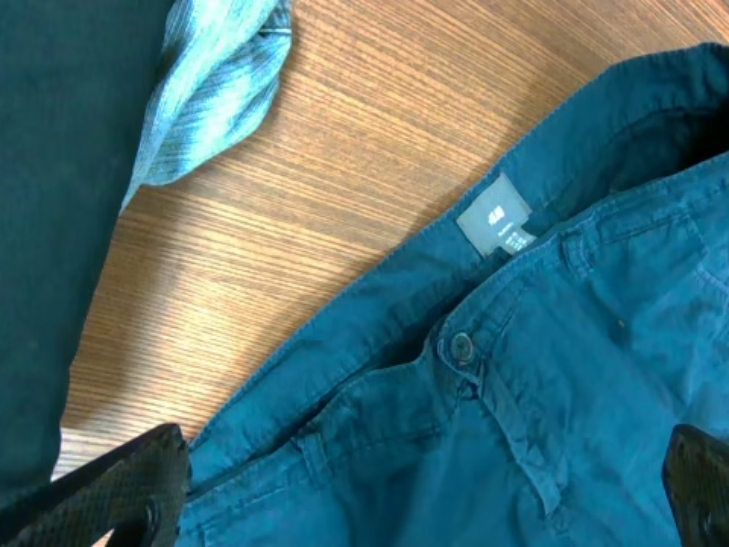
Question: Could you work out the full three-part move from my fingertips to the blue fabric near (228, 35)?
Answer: It's 7.2 centimeters left, 7.2 centimeters up and 12.3 centimeters forward.

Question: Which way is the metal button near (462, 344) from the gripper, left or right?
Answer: right

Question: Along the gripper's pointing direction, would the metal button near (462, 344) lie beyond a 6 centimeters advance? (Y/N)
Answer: Y.

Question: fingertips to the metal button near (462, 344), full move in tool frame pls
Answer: Using the gripper's own axes, the move from the fingertips to the metal button near (462, 344) is 1.6 centimeters right, 6.7 centimeters down and 13.5 centimeters forward.

